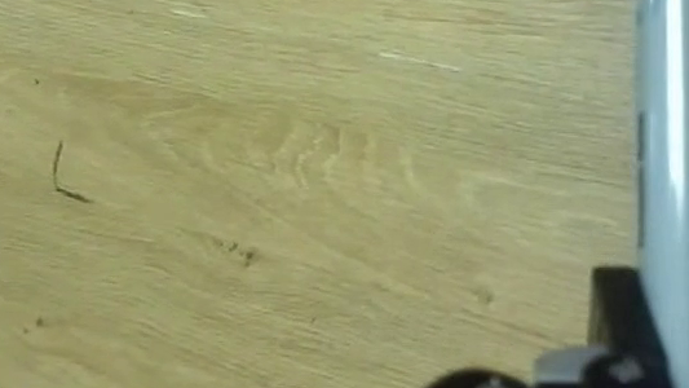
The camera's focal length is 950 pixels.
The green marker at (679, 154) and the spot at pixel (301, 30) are 32.6 cm apart.
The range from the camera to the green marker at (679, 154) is 15.5 cm.
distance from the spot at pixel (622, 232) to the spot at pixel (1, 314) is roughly 33.4 cm
